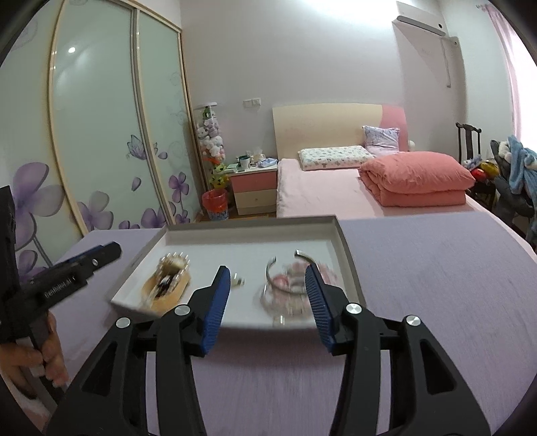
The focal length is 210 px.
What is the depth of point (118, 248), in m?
0.162
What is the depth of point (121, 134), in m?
1.027
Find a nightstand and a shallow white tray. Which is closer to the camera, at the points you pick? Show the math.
Nightstand: at (254, 185), depth ≈ 193.4 cm
Shallow white tray: at (243, 246), depth ≈ 34.3 cm
Depths: 34.3 < 193.4
Answer: shallow white tray
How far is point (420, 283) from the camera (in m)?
0.207
